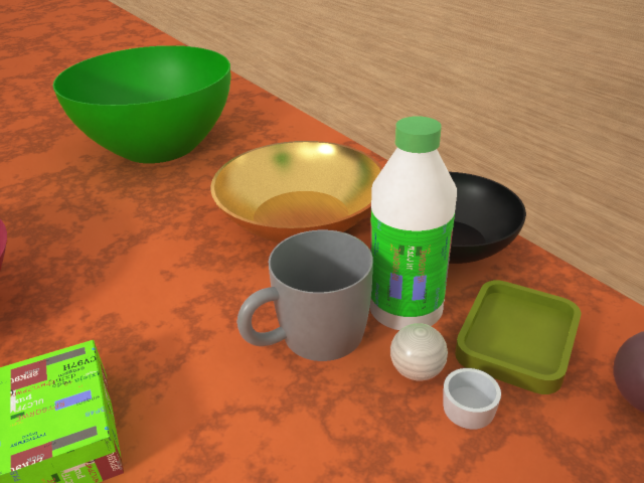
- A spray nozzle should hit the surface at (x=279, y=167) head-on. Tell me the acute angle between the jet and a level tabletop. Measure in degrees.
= 40
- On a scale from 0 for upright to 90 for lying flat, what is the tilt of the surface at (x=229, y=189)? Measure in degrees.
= 37
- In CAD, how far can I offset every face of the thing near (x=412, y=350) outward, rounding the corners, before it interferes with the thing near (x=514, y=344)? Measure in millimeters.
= 13
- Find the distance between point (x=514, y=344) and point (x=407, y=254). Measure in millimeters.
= 110
